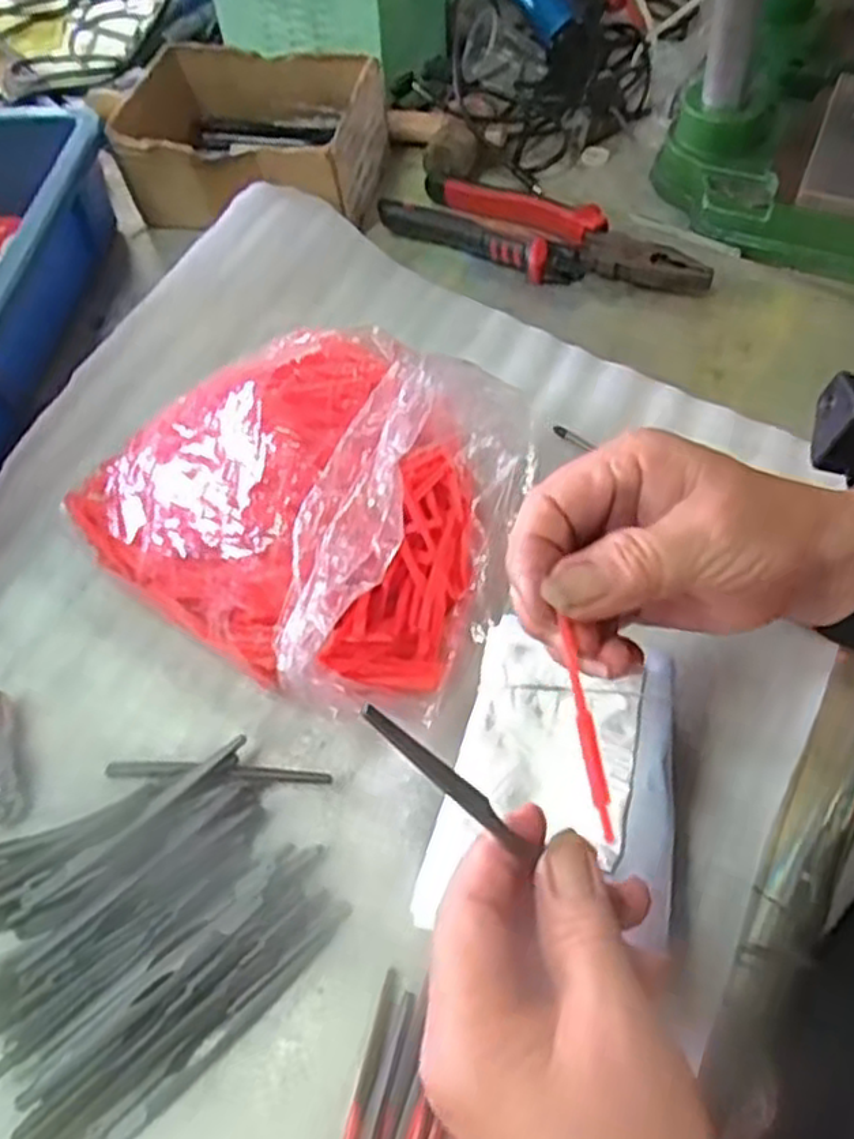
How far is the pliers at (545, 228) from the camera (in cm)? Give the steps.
Opposite edges: (379, 206), (712, 275)
Actual span across the line of sight ≈ 22.7 cm
Apparent span = √((712 − 379)² + (275 − 206)²) = 340 px
Focal length ≈ 880 px
Depth = focal length × actual span ÷ apparent span = 880 × 22.7 ÷ 340 = 58.8 cm
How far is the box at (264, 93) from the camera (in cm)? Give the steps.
Opposite edges: (105, 135), (389, 135)
Actual span across the line of sight ≈ 20.2 cm
Apparent span = 389 − 105 = 284 px
Depth = focal length × actual span ÷ apparent span = 880 × 20.2 ÷ 284 = 62.6 cm
